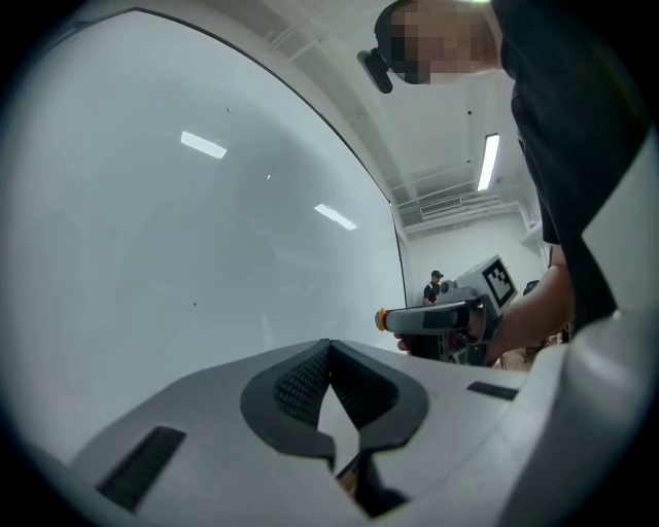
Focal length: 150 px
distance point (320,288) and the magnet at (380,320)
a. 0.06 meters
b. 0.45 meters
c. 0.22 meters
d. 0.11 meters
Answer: d
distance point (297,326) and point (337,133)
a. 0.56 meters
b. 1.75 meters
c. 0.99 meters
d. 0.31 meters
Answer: a
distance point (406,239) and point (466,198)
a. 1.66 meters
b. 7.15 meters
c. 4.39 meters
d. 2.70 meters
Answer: a
